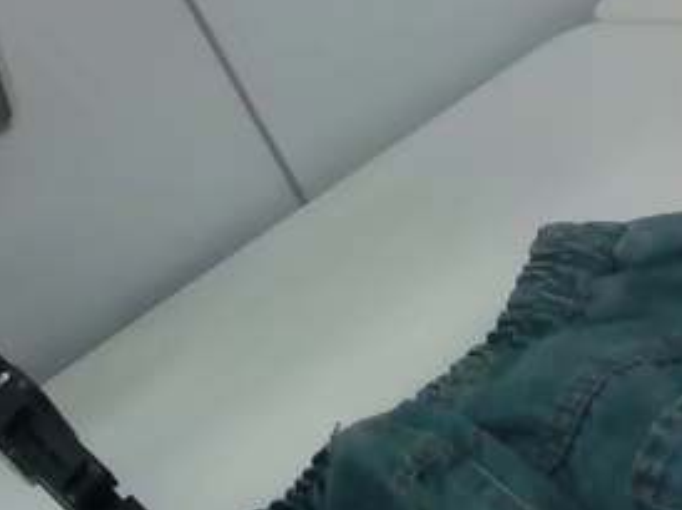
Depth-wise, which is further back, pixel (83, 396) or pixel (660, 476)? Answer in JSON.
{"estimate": "pixel (83, 396)"}

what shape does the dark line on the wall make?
it's a thin, straight line.

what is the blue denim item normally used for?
wearing as clothing

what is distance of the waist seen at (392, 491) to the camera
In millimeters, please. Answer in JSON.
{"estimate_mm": 487}

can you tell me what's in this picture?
a piece of blue denim clothing with a gathered elastic edge lies on a white surface next to a pale grey wall, with part of a black gripper in the lower left corner.

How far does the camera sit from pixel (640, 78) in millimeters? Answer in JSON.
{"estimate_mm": 765}

